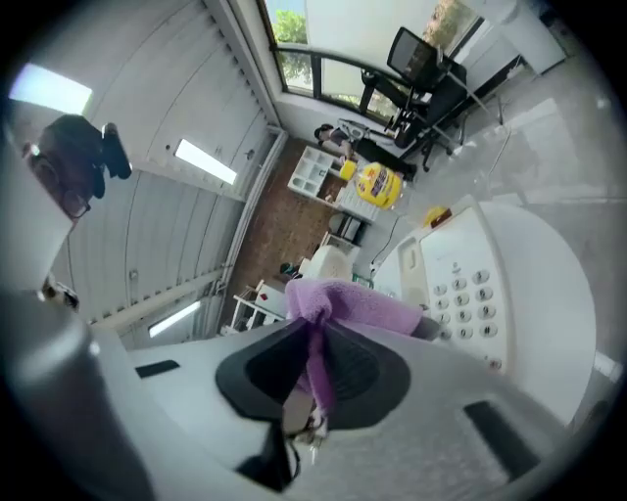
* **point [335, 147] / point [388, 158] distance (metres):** 1.76
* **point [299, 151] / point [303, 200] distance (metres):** 1.26
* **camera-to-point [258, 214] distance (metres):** 3.45
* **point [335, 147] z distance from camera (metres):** 3.01
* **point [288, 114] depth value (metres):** 2.42
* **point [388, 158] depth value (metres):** 1.73
